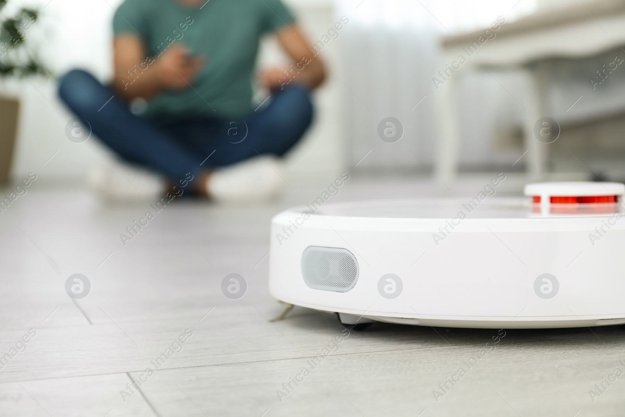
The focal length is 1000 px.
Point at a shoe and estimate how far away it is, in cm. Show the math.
Pixel: (125, 183)
Endpoints: (86, 178), (165, 188)
Apparent size = √((165 − 86)² + (188 − 178)²) = 80 px
Real size ≈ 23.2 cm
Depth = focal length × real size ÷ apparent size = 1000 × 23.2 ÷ 80 = 290.0 cm
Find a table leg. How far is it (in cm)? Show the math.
Pixel: (447, 134)
Endpoints: (447, 190), (449, 78)
Apparent size = √((449 − 447)² + (190 − 78)²) = 112 px
Real size ≈ 33.8 cm
Depth = focal length × real size ÷ apparent size = 1000 × 33.8 ÷ 112 = 301.8 cm
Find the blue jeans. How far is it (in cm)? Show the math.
Pixel: (188, 134)
Endpoints: (66, 104), (300, 135)
Apparent size = √((300 − 66)² + (135 − 104)²) = 236 px
Real size ≈ 69.5 cm
Depth = focal length × real size ÷ apparent size = 1000 × 69.5 ÷ 236 = 294.5 cm
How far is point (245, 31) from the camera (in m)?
3.053
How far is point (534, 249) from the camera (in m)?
1.394
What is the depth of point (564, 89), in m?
3.354
